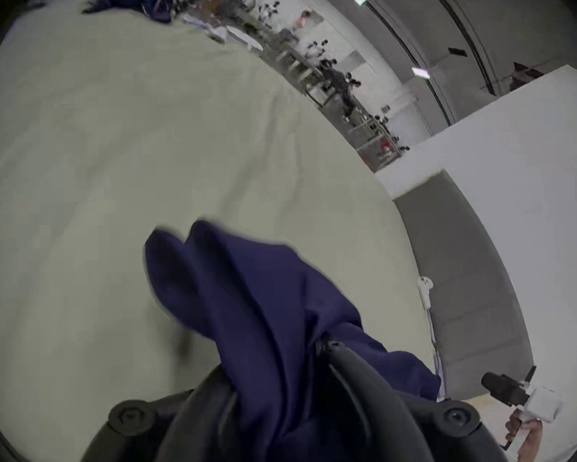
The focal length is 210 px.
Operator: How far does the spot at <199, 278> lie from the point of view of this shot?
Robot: Approx. 7.8 cm.
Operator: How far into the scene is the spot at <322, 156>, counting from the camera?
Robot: Approx. 53.8 cm.
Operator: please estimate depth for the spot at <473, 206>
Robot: Approx. 80.1 cm.
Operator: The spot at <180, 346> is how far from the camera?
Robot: Approx. 12.8 cm.
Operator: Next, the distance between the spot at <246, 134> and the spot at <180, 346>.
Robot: Approx. 31.3 cm.
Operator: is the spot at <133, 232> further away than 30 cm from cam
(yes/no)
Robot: No.
